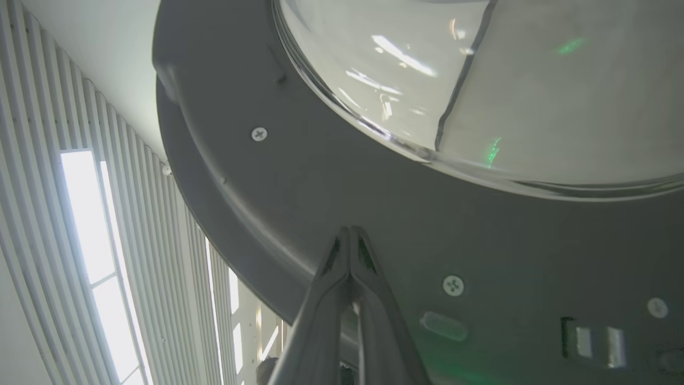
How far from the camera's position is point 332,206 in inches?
4.64
